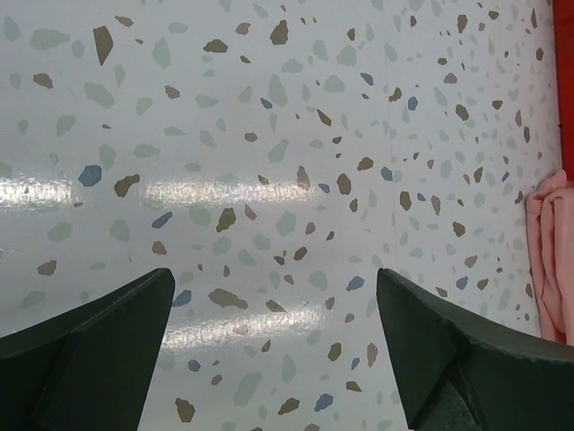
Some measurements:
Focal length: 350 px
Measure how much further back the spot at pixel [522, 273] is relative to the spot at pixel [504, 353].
34.4 centimeters.
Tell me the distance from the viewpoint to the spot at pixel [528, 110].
42.7 centimeters.
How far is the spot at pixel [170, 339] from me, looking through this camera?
24.4 centimeters.
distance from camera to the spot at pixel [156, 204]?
24.5 centimeters.
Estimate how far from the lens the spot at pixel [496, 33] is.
40.8 centimeters.
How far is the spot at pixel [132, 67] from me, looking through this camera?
24.2 centimeters.
